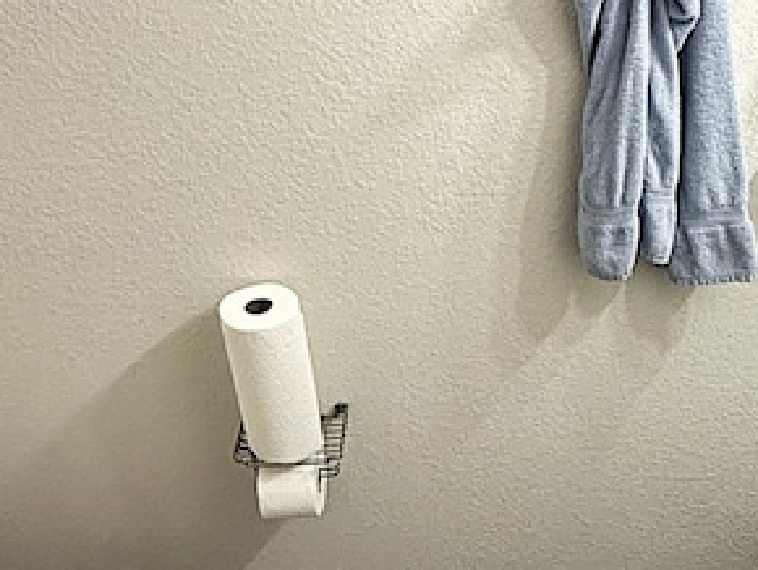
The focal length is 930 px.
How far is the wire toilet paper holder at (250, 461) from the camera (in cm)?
152.4
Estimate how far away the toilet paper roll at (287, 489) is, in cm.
144.3
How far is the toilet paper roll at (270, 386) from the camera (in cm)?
136.8
